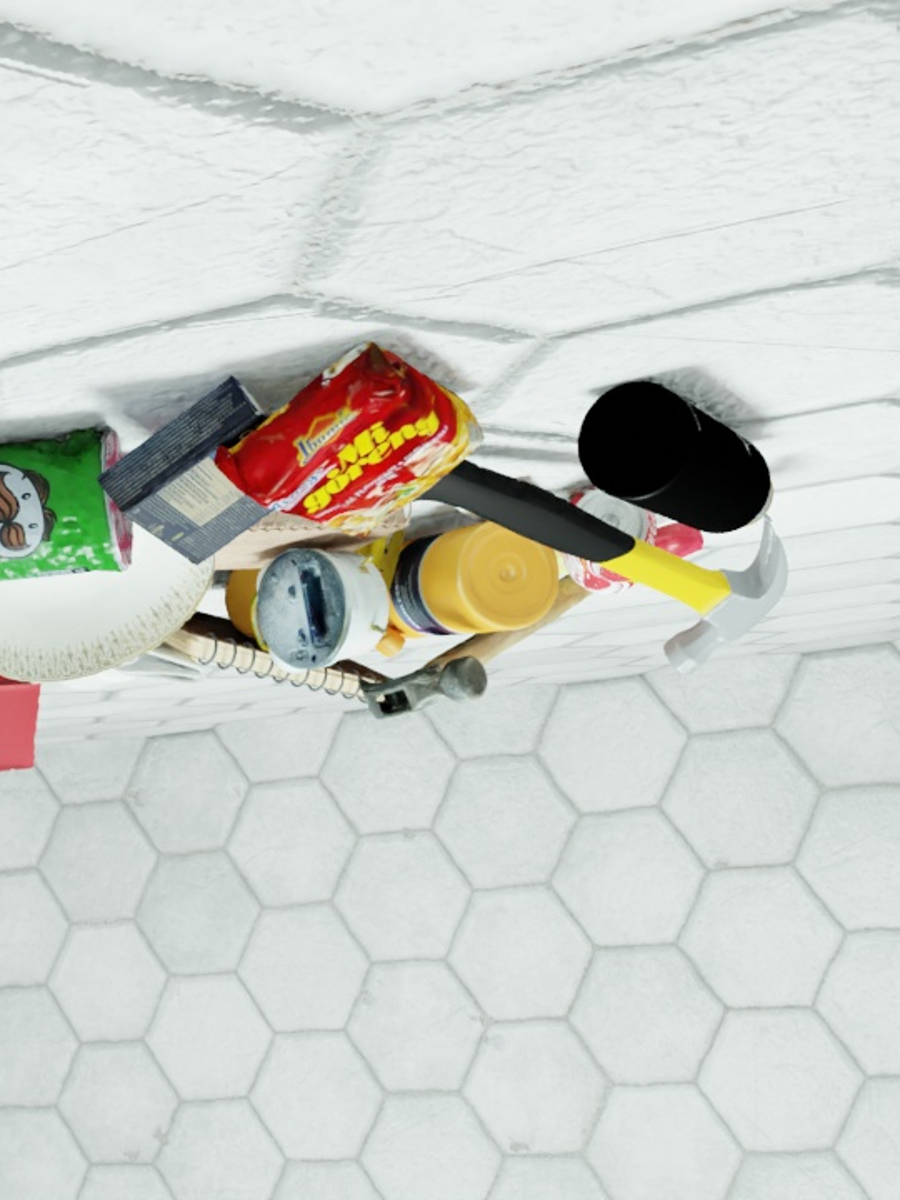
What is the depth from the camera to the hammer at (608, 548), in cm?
96.7
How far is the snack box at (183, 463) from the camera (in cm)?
76.7
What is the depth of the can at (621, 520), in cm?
106.2
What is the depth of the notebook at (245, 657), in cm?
123.9
